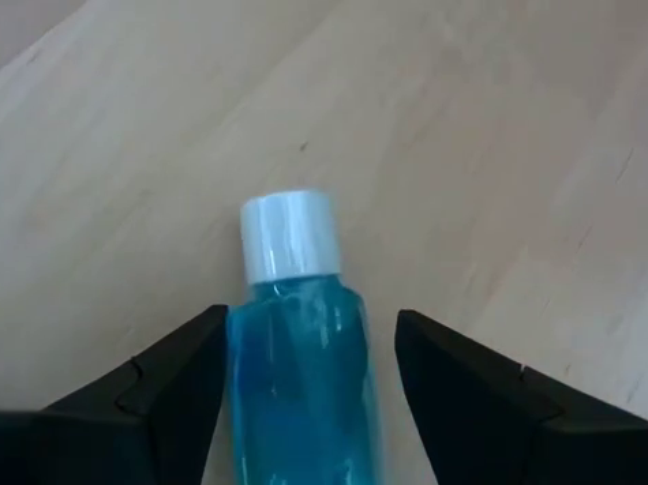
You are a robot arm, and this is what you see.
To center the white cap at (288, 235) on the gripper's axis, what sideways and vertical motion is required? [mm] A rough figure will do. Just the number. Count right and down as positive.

-6, -25

